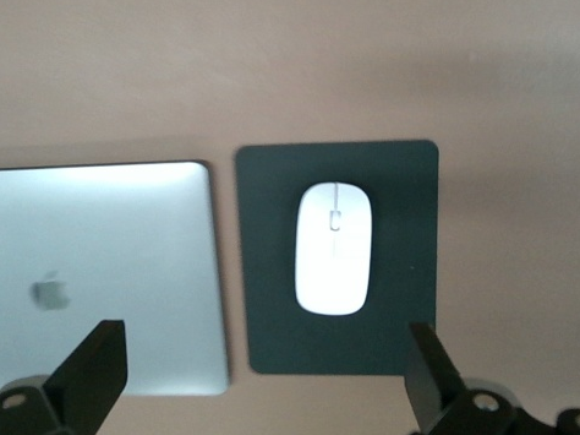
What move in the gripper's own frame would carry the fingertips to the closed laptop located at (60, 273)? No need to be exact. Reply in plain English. It's 8 inches left, 2 inches down and 9 inches forward in the gripper's frame.
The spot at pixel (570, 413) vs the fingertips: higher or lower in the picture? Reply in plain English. The spot at pixel (570, 413) is lower in the picture.
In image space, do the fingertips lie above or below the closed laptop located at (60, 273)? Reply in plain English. The fingertips appear below the closed laptop located at (60, 273) in the image.
